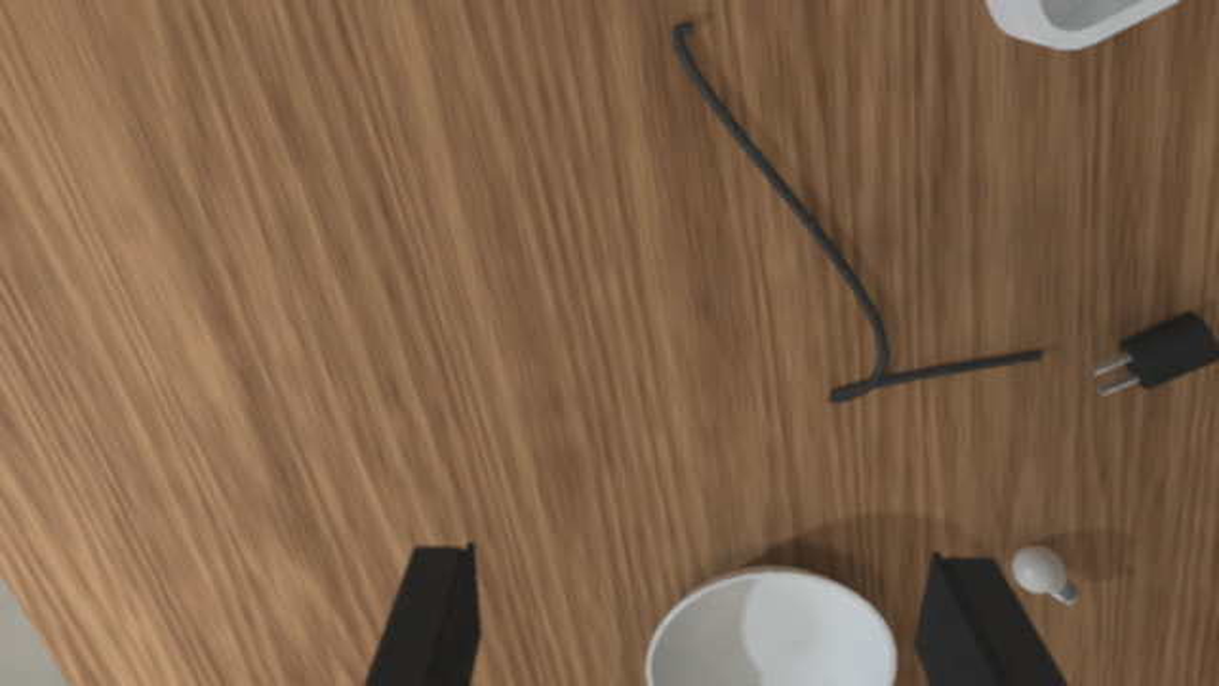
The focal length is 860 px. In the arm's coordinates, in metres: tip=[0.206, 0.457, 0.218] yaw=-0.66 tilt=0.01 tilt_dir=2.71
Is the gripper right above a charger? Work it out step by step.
Charger: at (1162, 353)
Going straight down, the gripper lands at: (659, 130)
Error right in the image ≈ 0.235 m
Error up in the image ≈ -0.095 m
Image right, in the arm's axes = (cos(yaw), sin(yaw)) = (cos(-0.66), sin(-0.66)) = (0.790, -0.613)
Image up, in the arm's axes = (-sin(yaw), cos(yaw)) = (0.613, 0.790)
Move = error right × image right + error up × image up = 0.235 × (0.790, -0.613) + (-0.095) × (0.613, 0.790) = (0.127, -0.219) m
Target = tip + move = (0.206, 0.457) + (0.127, -0.219) = (0.333, 0.238) m
Distance to move = √(0.127² + (-0.219)²) = 0.253 m
Lined up (within 0.02 m)? 0.253 ≥ 0.02, so no
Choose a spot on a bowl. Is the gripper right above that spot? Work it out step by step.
Bowl: at (772, 635)
Going straight down, the gripper lands at: (659, 130)
Error right in the image ≈ 0.075 m
Error up in the image ≈ -0.291 m
Image right, in the arm's axes = (cos(yaw), sin(yaw)) = (cos(-0.66), sin(-0.66)) = (0.790, -0.613)
Image up, in the arm's axes = (-sin(yaw), cos(yaw)) = (0.613, 0.790)
Move = error right × image right + error up × image up = 0.075 × (0.790, -0.613) + (-0.291) × (0.613, 0.790) = (-0.119, -0.276) m
Target = tip + move = (0.206, 0.457) + (-0.119, -0.276) = (0.087, 0.181) m
Distance to move = √((-0.119)² + (-0.276)²) = 0.301 m
Lined up (within 0.02 m)? 0.301 ≥ 0.02, so no
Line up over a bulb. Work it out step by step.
Bulb: at (1044, 574)
Going straight down, the gripper lands at: (659, 130)
Error right in the image ≈ 0.209 m
Error up in the image ≈ -0.224 m
Image right, in the arm's axes = (cos(yaw), sin(yaw)) = (cos(-0.66), sin(-0.66)) = (0.790, -0.613)
Image up, in the arm's axes = (-sin(yaw), cos(yaw)) = (0.613, 0.790)
Move = error right × image right + error up × image up = 0.209 × (0.790, -0.613) + (-0.224) × (0.613, 0.790) = (0.028, -0.305) m
Target = tip + move = (0.206, 0.457) + (0.028, -0.305) = (0.234, 0.152) m
Distance to move = √(0.028² + (-0.305)²) = 0.306 m
Already lined up (within 0.02 m)? 0.306 ≥ 0.02, so no
